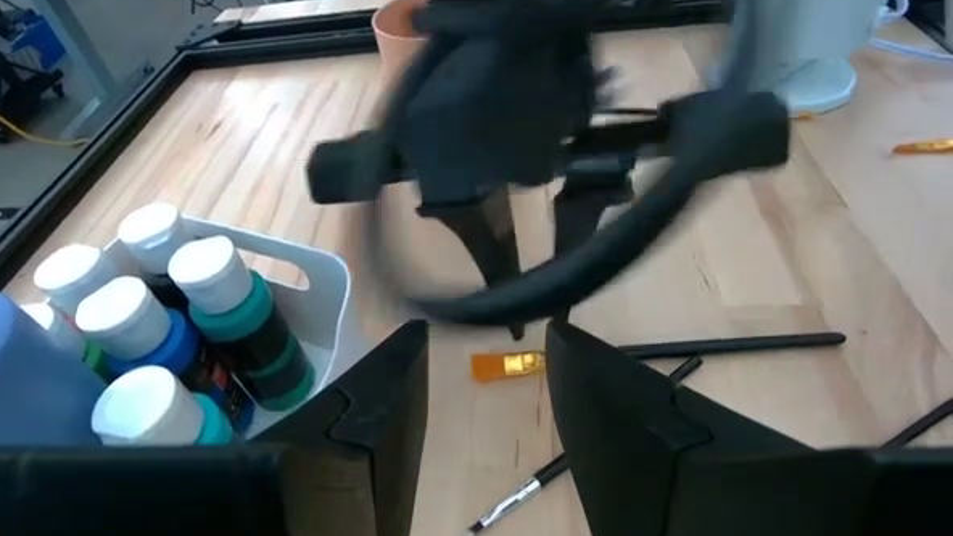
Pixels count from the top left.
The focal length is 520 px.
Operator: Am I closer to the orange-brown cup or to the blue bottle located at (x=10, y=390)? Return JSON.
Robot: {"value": "blue bottle"}
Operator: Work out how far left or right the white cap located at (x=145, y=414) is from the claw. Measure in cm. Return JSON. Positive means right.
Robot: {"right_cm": -10.3}
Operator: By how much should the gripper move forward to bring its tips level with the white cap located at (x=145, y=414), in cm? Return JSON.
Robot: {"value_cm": 3.8}
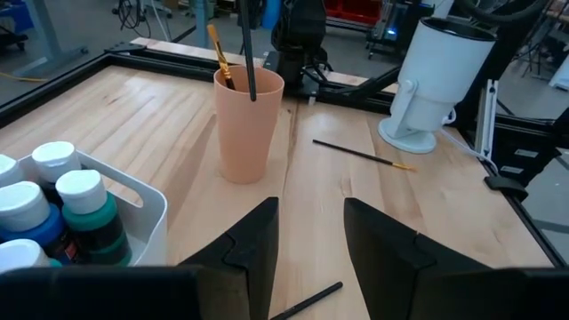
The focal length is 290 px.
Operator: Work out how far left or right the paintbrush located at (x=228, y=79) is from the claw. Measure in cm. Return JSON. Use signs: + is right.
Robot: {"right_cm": -7.4}
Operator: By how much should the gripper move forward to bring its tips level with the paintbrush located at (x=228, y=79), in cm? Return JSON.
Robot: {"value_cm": 22.4}
